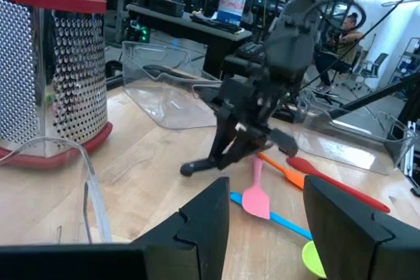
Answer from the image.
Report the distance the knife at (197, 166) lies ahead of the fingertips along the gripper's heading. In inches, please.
10.2
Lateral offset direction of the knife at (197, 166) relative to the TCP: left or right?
left
